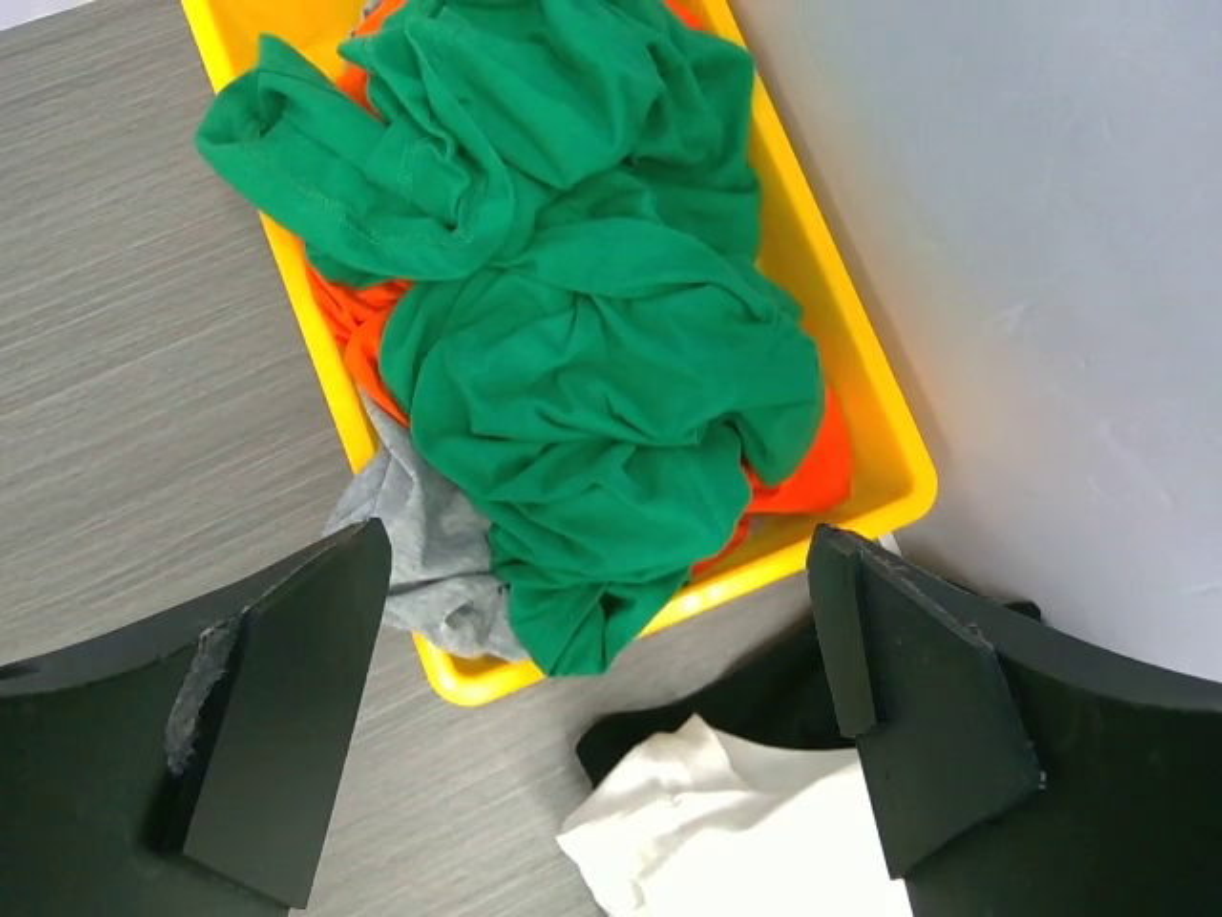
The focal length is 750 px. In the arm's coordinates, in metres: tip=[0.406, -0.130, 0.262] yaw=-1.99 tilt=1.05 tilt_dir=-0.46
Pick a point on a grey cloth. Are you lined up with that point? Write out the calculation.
Grey cloth: at (447, 597)
Where the gripper would land if lowered vertically: (582, 569)
Error right in the picture ≈ -0.056 m
Error up in the picture ≈ -0.012 m
Picture right, in the arm's axes = (cos(yaw), sin(yaw)) = (cos(-1.99), sin(-1.99)) = (-0.407, -0.913)
Picture up, in the arm's axes = (-sin(yaw), cos(yaw)) = (0.913, -0.407)
Move = error right × picture right + error up × picture up = -0.056 × (-0.407, -0.913) + (-0.012) × (0.913, -0.407) = (0.012, 0.056) m
Target = tip + move = (0.406, -0.130) + (0.012, 0.056) = (0.418, -0.074) m
Distance to move = √(0.012² + 0.056²) = 0.057 m
Lined up (within 0.02 m)? 0.057 ≥ 0.02, so no
